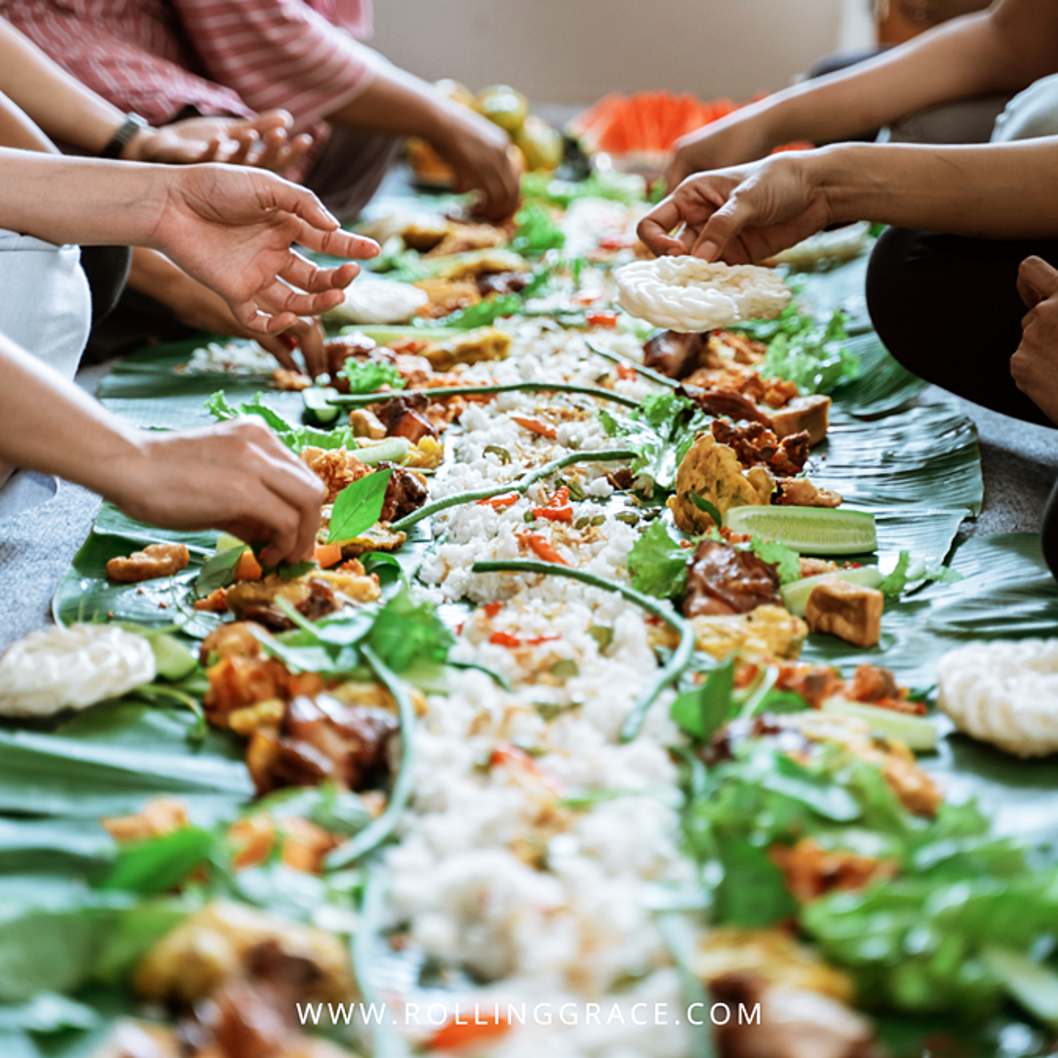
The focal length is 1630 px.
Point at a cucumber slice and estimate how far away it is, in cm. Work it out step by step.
Pixel: (807, 529)
Edges: (724, 518), (876, 536)
Span in pixels = sqrt((876 - 724)^2 + (536 - 518)^2) = 153 px
True span: about 9.9 cm
Depth = focal length * true span / span in pixels = 1630 * 9.9 / 153 = 105.5 cm
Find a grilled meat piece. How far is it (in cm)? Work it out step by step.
Pixel: (328, 745)
Edges: (254, 773), (397, 726)
Span in pixels = sqrt((397 - 254)^2 + (773 - 726)^2) = 151 px
True span: about 7.5 cm
Depth = focal length * true span / span in pixels = 1630 * 7.5 / 151 = 81.0 cm
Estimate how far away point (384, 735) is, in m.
0.826
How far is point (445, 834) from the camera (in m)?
0.766
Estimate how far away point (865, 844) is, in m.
0.744
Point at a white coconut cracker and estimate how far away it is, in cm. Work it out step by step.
Pixel: (699, 293)
Edges: (619, 289), (792, 295)
Span in pixels = sqrt((792 - 619)^2 + (295 - 289)^2) = 173 px
True span: about 11.9 cm
Depth = focal length * true span / span in pixels = 1630 * 11.9 / 173 = 112.1 cm
